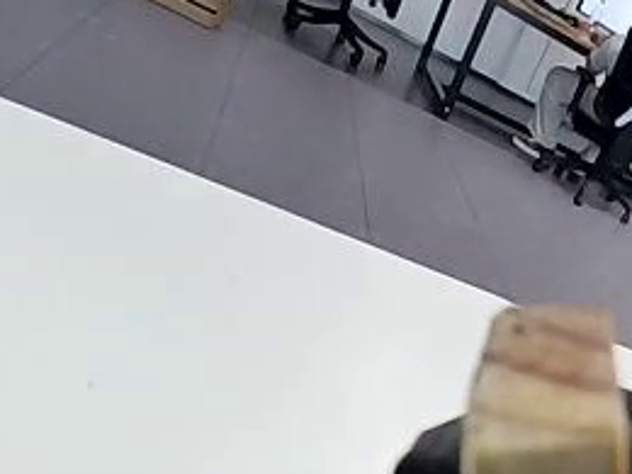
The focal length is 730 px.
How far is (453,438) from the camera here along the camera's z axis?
0.074 m

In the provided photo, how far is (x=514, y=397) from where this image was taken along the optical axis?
6.2 centimetres

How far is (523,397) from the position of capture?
62 millimetres

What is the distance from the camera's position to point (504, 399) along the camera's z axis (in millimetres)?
62

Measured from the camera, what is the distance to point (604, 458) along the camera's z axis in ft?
0.176
